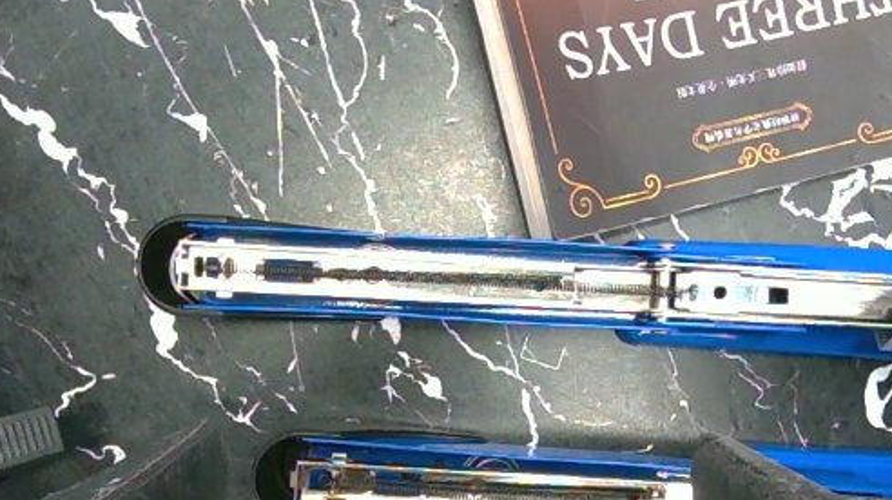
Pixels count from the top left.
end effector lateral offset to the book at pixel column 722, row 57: 7.8 centimeters to the right
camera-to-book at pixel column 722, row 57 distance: 23.2 centimeters
